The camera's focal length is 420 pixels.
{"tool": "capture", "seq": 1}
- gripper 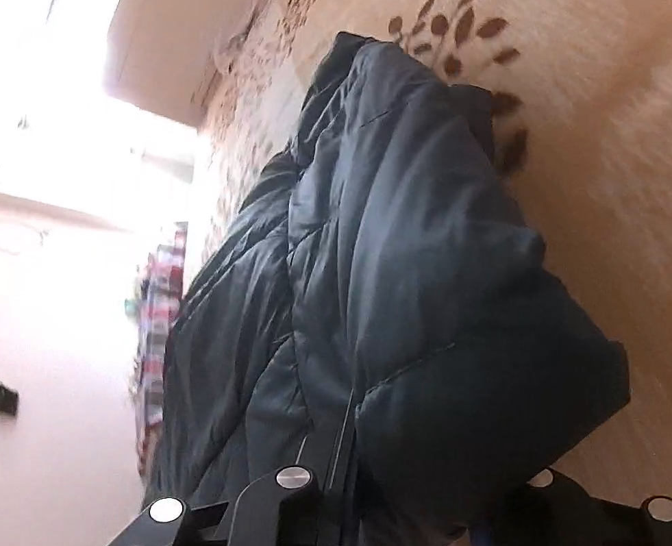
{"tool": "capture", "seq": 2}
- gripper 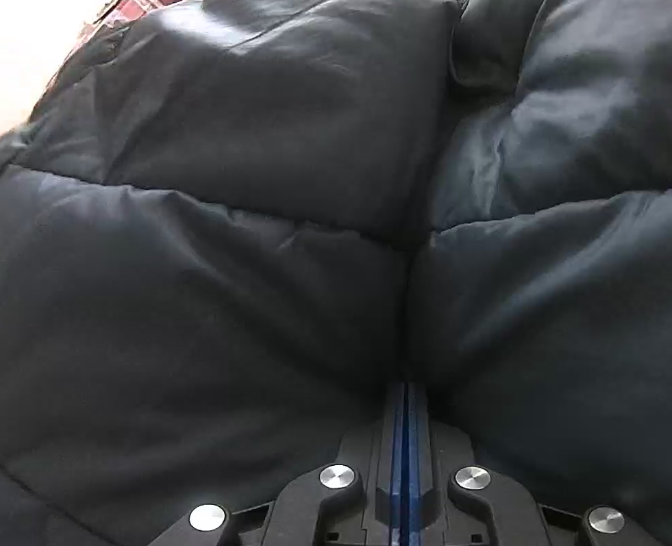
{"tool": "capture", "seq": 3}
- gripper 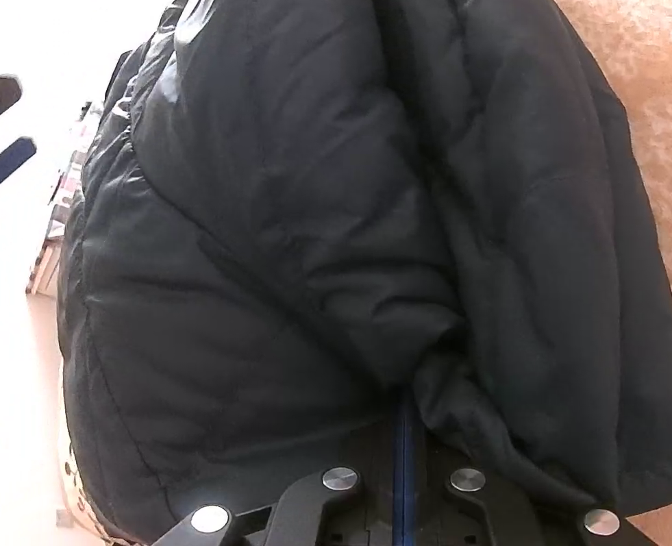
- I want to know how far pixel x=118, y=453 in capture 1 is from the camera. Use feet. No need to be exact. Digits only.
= 6
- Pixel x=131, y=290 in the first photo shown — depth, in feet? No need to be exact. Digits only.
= 8
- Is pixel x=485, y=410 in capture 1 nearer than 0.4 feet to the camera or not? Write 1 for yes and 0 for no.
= 1
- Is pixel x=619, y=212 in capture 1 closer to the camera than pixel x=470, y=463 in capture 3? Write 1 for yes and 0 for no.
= 0
